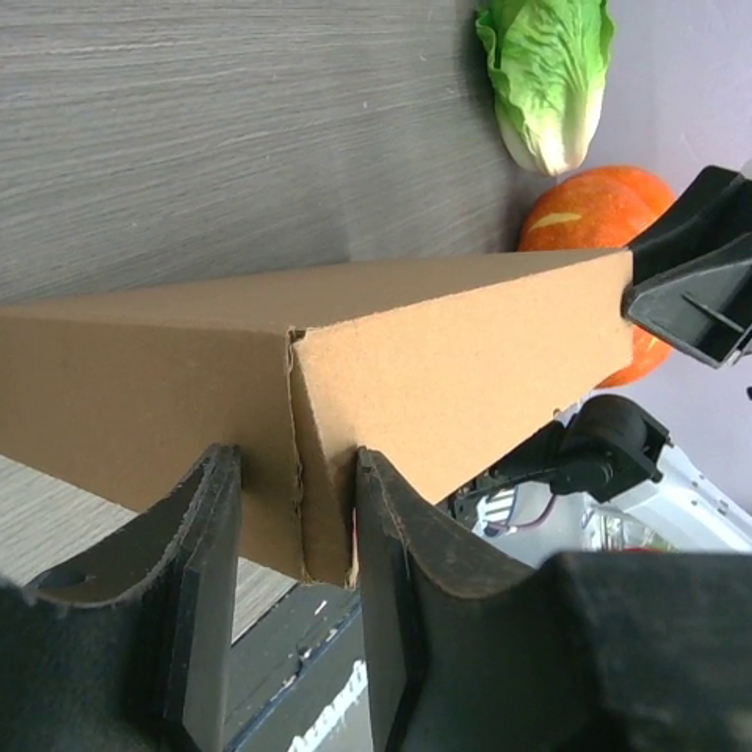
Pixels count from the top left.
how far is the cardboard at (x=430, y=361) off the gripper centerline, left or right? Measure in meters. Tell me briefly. Close to 0.036 m to the right.
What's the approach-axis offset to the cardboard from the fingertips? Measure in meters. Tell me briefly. Around 0.028 m forward.
